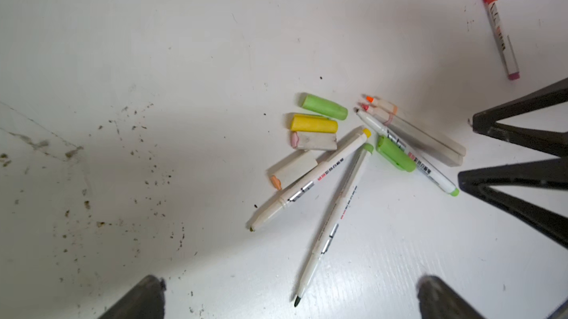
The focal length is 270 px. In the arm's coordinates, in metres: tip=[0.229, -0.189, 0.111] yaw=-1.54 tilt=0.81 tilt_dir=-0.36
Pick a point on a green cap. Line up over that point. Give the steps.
Green cap: at (316, 104)
Going straight down, the gripper lands at: (234, 256)
Error right in the image ~ 0.059 m
Error up in the image ~ 0.111 m
Image right, in the arm's axes = (cos(yaw), sin(yaw)) = (cos(-1.54), sin(-1.54)) = (0.031, -1.000)
Image up, in the arm's axes = (-sin(yaw), cos(yaw)) = (1.000, 0.031)
Move = error right * image right + error up * image up = 0.059 * (0.031, -1.000) + 0.111 * (1.000, 0.031) = (0.113, -0.056) m
Target = tip + move = (0.229, -0.189) + (0.113, -0.056) = (0.342, -0.245) m
Distance to move = sqrt(0.113**2 + (-0.056)**2) = 0.126 m
Lined up before the move (within 0.02 m)? 0.126 >= 0.02, so no
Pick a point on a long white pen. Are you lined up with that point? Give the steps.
Long white pen: at (350, 185)
Going straight down, the gripper lands at: (234, 256)
Error right in the image ~ 0.093 m
Error up in the image ~ 0.049 m
Image right, in the arm's axes = (cos(yaw), sin(yaw)) = (cos(-1.54), sin(-1.54)) = (0.031, -1.000)
Image up, in the arm's axes = (-sin(yaw), cos(yaw)) = (1.000, 0.031)
Move = error right * image right + error up * image up = 0.093 * (0.031, -1.000) + 0.049 * (1.000, 0.031) = (0.052, -0.091) m
Target = tip + move = (0.229, -0.189) + (0.052, -0.091) = (0.281, -0.280) m
Distance to move = sqrt(0.052**2 + (-0.091)**2) = 0.105 m
Lined up (within 0.02 m)? 0.105 >= 0.02, so no
